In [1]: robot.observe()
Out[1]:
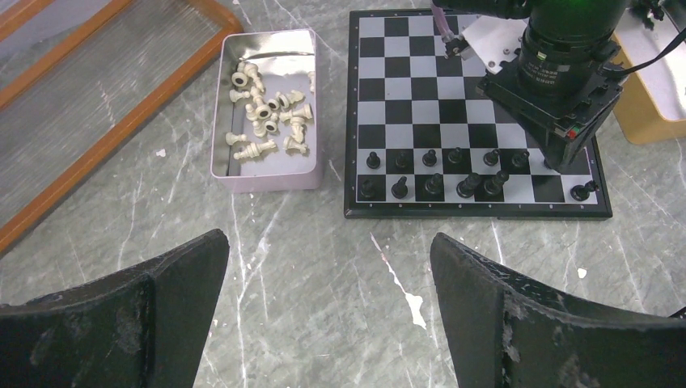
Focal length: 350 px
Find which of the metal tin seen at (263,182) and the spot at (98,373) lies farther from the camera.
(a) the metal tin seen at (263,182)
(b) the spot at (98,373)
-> a
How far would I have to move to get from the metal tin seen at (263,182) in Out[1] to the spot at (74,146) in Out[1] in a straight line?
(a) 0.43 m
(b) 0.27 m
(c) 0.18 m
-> b
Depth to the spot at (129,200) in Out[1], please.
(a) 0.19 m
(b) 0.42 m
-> b
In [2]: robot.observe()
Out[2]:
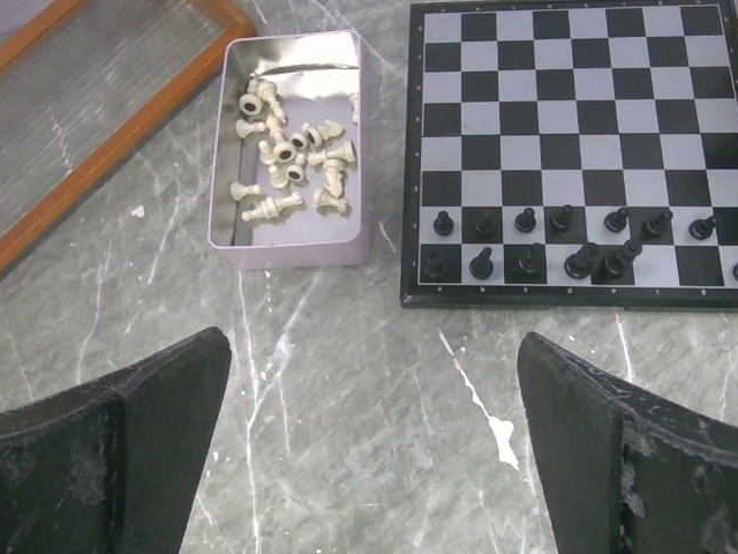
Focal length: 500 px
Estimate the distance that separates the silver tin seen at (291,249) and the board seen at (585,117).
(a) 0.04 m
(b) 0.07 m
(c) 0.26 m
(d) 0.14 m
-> c
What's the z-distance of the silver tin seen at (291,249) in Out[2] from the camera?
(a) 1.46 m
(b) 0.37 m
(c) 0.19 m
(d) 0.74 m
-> b
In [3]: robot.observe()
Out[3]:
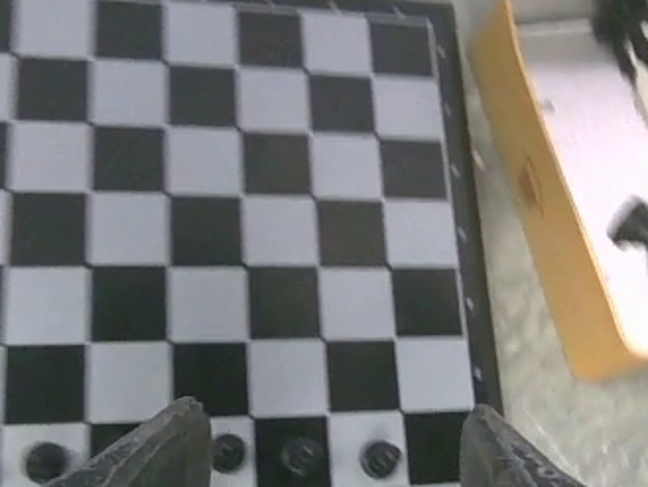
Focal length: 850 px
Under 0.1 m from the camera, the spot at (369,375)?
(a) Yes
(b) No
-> b
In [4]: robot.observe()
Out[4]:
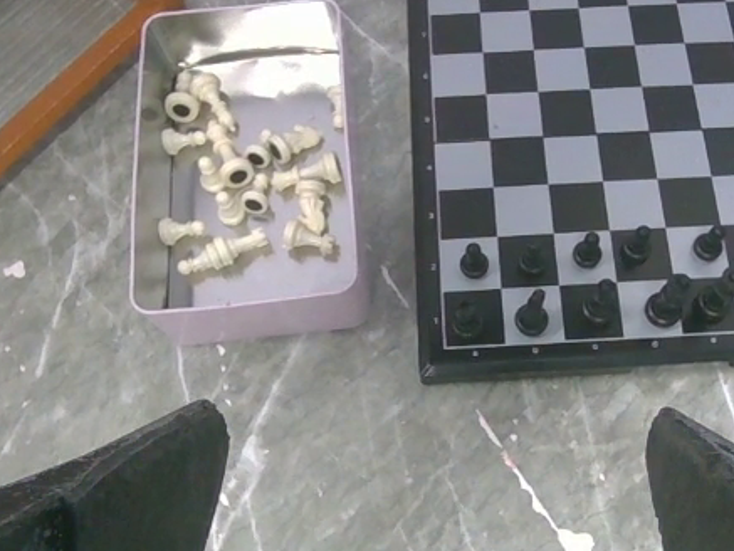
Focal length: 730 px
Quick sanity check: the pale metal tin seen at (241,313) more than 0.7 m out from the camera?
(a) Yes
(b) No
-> b
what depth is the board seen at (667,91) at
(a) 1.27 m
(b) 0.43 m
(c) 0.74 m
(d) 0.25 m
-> b
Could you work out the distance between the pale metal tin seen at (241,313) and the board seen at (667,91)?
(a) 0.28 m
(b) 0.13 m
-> a
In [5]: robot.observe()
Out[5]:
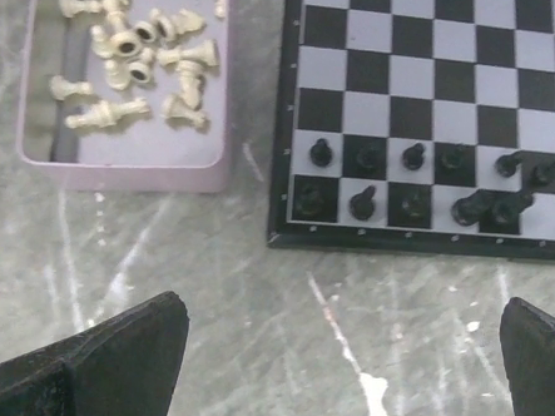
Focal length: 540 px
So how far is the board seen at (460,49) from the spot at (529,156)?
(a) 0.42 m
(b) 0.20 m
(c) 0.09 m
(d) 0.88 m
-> c
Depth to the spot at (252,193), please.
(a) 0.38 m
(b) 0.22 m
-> a
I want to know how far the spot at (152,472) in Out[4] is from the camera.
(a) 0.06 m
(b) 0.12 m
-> b
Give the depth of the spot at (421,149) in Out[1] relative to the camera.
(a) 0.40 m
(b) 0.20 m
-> a
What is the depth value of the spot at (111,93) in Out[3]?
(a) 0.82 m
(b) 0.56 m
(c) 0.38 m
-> c
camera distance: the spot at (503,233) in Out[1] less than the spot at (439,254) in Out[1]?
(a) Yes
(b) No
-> b
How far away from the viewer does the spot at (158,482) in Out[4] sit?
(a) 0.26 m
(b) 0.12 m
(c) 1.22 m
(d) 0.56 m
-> b
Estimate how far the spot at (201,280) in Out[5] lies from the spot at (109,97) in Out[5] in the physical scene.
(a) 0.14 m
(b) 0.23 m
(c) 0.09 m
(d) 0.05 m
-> a
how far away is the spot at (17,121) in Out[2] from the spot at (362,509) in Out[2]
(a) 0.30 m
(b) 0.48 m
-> b
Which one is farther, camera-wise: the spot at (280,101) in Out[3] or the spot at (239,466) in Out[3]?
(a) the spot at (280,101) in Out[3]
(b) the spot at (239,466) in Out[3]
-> a
